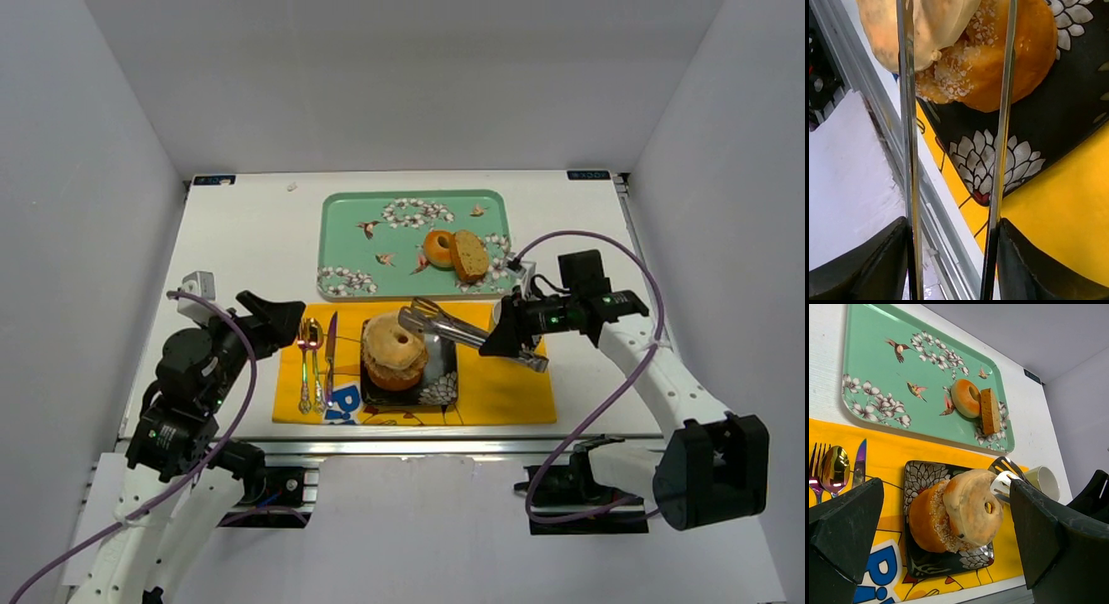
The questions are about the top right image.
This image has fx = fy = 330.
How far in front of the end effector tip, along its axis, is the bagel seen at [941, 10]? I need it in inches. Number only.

4.6

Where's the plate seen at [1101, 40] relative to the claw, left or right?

right

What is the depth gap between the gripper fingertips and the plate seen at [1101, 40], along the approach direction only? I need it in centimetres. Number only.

15.8

